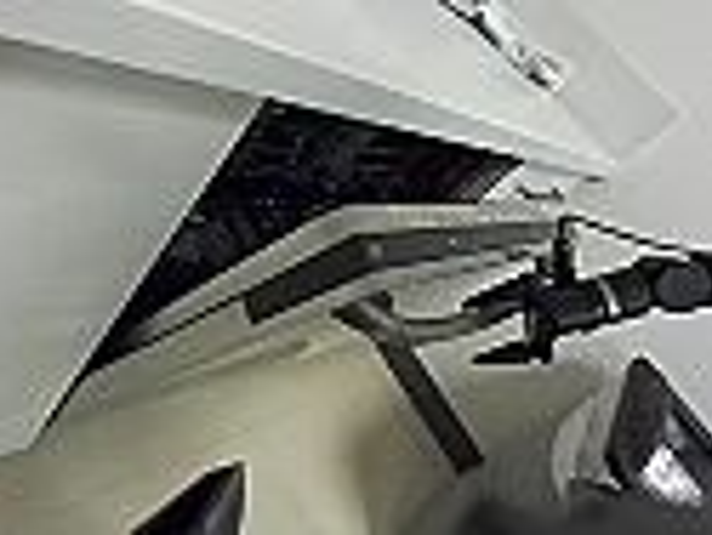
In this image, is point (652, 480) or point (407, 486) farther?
point (407, 486)

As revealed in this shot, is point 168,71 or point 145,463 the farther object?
point 145,463

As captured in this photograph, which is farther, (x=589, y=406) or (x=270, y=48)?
(x=589, y=406)

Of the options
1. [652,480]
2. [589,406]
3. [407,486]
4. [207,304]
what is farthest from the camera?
[407,486]

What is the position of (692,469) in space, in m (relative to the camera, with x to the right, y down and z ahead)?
(0.651, 0.394, 1.055)

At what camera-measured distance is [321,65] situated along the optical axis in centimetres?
37.2

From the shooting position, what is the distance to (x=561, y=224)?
27.48 inches

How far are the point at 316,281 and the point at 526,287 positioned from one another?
34.7 cm

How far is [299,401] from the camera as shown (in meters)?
1.391

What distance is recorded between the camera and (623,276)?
0.670m

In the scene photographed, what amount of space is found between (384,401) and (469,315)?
3.347 ft

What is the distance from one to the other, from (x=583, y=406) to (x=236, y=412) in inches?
31.01

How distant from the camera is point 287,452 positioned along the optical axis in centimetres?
126.3

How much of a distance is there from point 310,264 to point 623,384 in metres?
0.920

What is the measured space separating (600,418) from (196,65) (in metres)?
1.028

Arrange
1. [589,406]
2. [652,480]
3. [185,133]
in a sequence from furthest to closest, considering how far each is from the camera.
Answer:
[589,406] > [652,480] > [185,133]

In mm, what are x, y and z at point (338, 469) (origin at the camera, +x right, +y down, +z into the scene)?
(-45, 522, 1334)

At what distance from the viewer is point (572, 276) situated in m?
0.684

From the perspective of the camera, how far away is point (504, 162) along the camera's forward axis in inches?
38.01

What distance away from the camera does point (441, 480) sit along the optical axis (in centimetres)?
156.3

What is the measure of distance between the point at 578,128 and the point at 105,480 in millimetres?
1223

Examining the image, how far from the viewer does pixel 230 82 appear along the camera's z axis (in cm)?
33.6

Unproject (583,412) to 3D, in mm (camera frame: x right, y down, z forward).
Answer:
(480, 308, 1132)
